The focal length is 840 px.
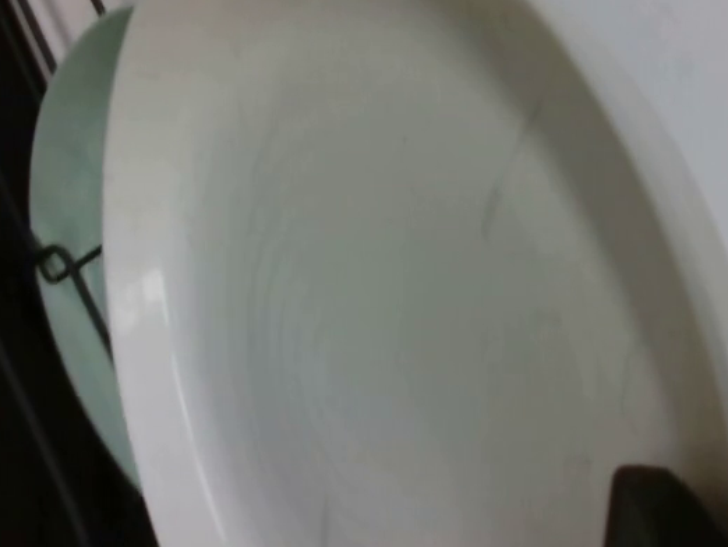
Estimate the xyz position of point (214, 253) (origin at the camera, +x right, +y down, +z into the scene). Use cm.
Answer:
(-4.0, -0.5, 22.4)

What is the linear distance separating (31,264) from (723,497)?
0.276 meters

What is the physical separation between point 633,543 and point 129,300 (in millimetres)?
160

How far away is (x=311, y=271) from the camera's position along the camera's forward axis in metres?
0.208

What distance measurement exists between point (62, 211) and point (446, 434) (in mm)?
196

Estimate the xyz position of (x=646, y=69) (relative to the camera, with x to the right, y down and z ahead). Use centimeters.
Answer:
(9.3, -6.7, 28.0)

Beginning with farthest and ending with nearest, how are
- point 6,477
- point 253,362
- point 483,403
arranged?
point 6,477
point 253,362
point 483,403

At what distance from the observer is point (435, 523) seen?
7.57 inches

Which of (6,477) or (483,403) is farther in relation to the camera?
(6,477)

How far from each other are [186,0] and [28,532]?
0.669 feet

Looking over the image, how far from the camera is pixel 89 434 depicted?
324 millimetres

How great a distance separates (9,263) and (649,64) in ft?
0.795

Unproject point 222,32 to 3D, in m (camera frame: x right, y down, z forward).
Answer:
(-0.032, -0.055, 0.193)

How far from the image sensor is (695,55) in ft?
0.883

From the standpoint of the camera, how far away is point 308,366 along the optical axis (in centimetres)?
21.3

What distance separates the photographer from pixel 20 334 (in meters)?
0.317

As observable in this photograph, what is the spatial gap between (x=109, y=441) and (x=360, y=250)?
0.552 feet

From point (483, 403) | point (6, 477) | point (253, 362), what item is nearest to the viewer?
point (483, 403)

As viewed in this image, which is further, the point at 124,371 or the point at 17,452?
the point at 17,452

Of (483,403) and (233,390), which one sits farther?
(233,390)

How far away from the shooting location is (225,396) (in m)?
0.230

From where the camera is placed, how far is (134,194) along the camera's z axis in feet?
0.721

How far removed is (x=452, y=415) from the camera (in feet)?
0.607
